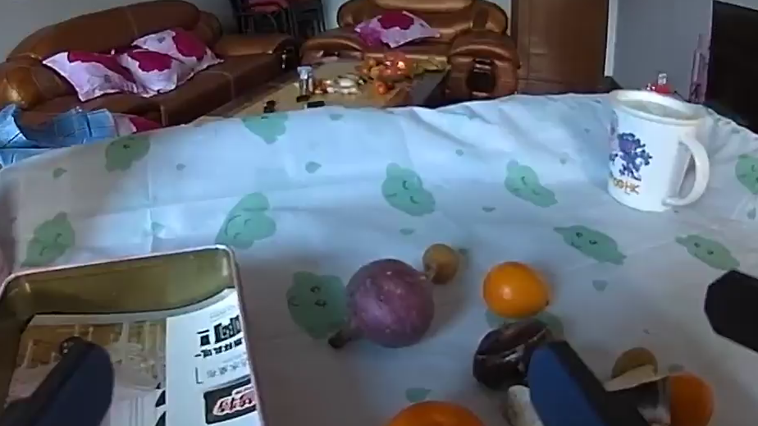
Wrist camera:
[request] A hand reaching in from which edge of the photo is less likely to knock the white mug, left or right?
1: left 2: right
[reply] 1
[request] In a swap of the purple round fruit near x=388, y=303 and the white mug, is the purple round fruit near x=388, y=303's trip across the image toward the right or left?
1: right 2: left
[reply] 1
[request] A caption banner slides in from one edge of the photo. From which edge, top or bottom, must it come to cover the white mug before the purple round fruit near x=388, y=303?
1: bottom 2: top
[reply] 2
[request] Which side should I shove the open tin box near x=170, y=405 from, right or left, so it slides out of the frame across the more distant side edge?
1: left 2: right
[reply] 1
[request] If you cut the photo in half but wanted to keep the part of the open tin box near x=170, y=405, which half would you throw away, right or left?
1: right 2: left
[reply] 1
